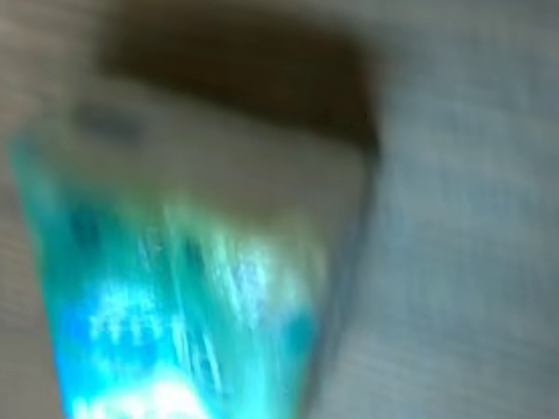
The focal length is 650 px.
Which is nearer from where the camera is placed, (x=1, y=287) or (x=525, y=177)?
(x=525, y=177)

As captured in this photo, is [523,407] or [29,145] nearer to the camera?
[29,145]

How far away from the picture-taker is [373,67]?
0.09 meters

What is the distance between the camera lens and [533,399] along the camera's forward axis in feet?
0.42

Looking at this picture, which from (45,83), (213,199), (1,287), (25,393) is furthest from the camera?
(25,393)

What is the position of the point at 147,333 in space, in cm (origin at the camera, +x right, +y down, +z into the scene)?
(-2.1, 2.0, 10.6)

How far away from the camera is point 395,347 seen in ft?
0.43

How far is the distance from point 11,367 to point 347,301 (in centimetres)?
11.0

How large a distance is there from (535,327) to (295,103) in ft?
0.19

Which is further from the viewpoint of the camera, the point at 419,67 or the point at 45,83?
the point at 45,83

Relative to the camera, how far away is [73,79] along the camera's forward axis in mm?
113

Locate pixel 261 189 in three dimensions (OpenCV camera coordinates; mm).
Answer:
(-3, -3, 94)

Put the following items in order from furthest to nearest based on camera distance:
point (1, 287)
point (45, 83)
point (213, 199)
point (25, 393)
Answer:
point (25, 393), point (1, 287), point (45, 83), point (213, 199)

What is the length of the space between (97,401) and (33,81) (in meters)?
0.06

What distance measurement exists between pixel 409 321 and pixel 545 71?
57 millimetres

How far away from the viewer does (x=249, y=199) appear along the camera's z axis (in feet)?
0.30

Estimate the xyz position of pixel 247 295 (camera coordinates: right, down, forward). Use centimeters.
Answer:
(-0.4, 1.2, 9.3)

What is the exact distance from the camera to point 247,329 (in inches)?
3.84

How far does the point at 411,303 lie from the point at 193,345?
0.138 ft

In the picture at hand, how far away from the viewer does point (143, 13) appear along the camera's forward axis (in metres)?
0.10

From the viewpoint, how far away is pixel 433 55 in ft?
0.29

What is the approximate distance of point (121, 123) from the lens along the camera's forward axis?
102 mm

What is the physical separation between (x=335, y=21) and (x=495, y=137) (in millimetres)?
29
